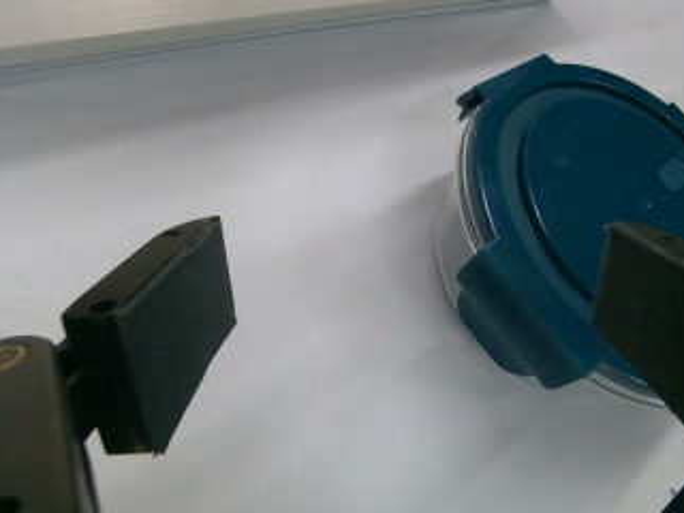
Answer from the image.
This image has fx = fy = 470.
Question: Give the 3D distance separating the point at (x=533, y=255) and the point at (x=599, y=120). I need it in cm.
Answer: approximately 8.3 cm

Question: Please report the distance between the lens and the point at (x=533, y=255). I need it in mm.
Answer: approximately 146 mm

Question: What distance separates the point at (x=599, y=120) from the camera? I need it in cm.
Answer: approximately 18.5 cm

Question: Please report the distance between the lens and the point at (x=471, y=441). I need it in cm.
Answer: approximately 18.5 cm

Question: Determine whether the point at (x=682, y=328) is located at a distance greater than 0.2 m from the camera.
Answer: no

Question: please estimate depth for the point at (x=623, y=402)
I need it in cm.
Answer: approximately 21.2 cm

